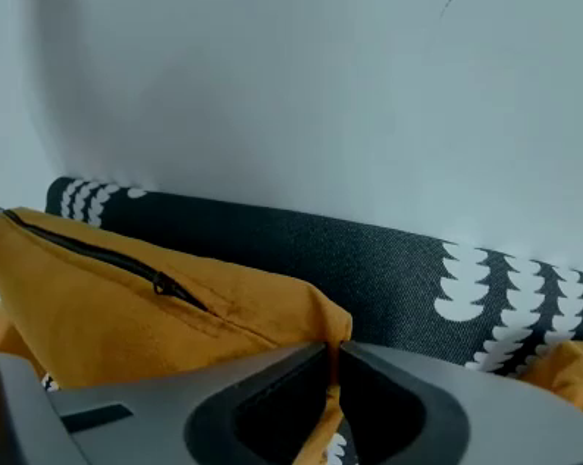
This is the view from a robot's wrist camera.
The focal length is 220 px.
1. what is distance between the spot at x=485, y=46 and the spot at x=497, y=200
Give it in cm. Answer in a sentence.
The spot at x=485, y=46 and the spot at x=497, y=200 sit about 10.6 cm from each other.
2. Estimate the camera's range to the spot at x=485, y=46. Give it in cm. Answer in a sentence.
The camera is separated from the spot at x=485, y=46 by 6.8 cm.
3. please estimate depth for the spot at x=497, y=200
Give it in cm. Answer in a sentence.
The spot at x=497, y=200 appears at a camera distance of 12.0 cm.
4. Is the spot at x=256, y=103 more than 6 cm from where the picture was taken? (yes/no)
yes
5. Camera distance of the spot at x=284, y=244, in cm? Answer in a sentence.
The spot at x=284, y=244 appears at a camera distance of 18.8 cm.
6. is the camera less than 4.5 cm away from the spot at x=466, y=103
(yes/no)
no
